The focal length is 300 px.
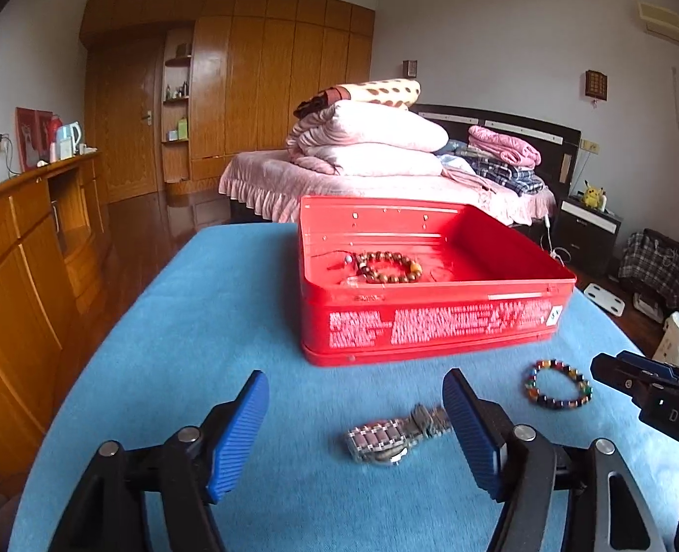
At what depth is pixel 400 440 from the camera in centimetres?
14.6

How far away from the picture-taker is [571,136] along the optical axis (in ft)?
5.49

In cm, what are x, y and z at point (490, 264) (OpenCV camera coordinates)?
(19.5, -1.7, 35.6)

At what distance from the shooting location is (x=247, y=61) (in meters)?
2.57

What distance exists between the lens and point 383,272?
0.34 metres

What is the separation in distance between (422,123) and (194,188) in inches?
102.38

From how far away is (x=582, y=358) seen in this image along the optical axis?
211mm

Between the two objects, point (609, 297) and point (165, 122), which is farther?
point (165, 122)

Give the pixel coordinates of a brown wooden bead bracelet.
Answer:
(390,267)

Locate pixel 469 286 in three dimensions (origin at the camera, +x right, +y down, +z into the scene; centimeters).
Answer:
(8.8, 0.6, 19.1)

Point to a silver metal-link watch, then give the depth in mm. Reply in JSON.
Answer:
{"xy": [395, 438], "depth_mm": 147}

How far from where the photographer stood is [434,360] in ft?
0.71

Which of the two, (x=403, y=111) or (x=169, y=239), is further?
(x=169, y=239)

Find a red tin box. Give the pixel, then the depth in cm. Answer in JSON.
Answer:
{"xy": [433, 323], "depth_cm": 20.2}

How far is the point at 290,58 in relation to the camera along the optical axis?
2.79 meters

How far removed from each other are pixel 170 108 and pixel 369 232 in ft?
11.19

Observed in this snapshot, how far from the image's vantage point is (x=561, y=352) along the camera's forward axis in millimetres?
220

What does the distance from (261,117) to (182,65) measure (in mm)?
1180

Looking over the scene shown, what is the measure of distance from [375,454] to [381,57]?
4202 mm

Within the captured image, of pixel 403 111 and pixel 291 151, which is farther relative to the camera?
pixel 291 151
